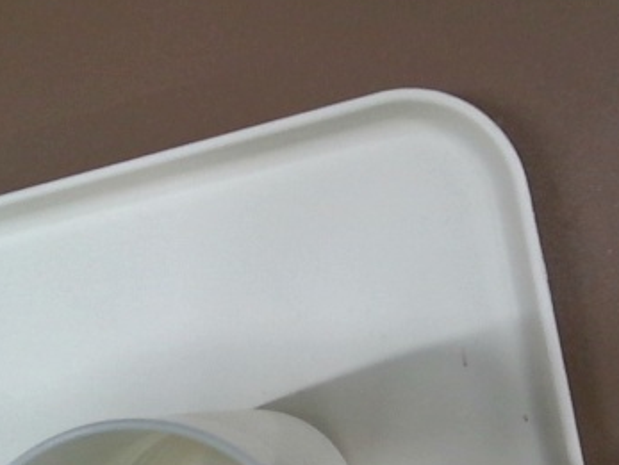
Which is nearer to us in this shot, the spot at (268, 56) or the spot at (500, 330)?
The spot at (500, 330)
Which is nearer to us in this shot, the spot at (530, 141) or the spot at (257, 16)?
The spot at (530, 141)
camera to the spot at (202, 146) distance pls
(in cm)
19.7 cm
Under 9 cm from the camera, the spot at (379, 287)? Reply YES or NO.
NO
Depth estimate for the spot at (202, 325), please. (in cm)
19.8 cm
So how far is the spot at (500, 330) from the spot at (202, 325) in cm?
8.3 cm
